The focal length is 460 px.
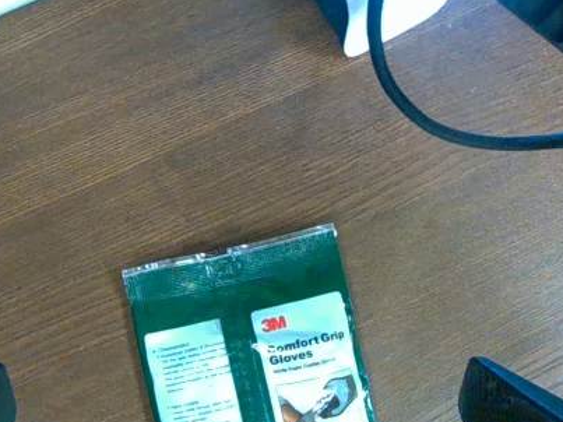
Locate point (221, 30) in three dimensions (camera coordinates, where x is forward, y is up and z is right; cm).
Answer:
(33.7, 13.4, -4.5)

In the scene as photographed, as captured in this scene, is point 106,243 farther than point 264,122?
No

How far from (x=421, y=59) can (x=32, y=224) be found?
30.3 cm

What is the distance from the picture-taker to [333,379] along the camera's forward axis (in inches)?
11.29

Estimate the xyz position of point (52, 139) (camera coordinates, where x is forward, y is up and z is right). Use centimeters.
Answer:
(31.1, 5.2, -16.4)

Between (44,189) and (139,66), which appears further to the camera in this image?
(139,66)

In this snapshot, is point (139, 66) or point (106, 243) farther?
point (139, 66)

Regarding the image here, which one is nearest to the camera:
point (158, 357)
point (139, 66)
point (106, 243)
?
point (158, 357)

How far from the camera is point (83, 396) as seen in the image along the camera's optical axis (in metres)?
0.283

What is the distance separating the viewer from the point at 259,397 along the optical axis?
279mm

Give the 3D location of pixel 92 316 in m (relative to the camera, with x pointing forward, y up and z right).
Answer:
(0.293, -0.071, -0.127)

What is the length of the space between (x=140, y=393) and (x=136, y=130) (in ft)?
0.592

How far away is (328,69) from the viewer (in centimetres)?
33.9

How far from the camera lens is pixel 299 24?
343 mm

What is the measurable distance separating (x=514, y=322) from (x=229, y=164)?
22.2 cm

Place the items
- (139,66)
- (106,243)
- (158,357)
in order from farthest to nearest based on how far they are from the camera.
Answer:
(139,66)
(106,243)
(158,357)

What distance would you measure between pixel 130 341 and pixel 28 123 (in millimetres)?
172

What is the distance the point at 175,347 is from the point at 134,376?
3.8 cm

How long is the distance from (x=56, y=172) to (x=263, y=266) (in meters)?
0.160

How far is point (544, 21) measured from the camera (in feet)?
0.644

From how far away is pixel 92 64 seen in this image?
0.324 metres

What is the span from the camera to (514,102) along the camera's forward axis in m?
0.347

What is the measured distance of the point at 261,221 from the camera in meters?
0.315
